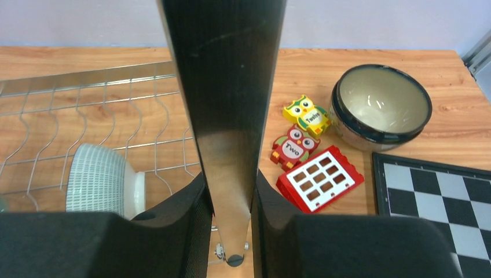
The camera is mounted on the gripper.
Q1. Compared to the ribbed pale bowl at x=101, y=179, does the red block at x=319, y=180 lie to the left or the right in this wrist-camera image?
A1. right

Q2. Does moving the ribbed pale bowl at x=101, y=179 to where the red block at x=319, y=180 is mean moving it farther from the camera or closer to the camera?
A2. farther

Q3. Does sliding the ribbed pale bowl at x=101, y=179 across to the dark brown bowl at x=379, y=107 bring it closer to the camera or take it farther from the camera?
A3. farther

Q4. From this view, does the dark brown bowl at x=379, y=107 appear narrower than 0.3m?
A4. yes

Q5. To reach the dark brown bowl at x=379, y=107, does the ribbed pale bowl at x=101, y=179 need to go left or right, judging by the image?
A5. right

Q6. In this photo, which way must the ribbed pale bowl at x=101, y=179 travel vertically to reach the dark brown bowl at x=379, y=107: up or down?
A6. up

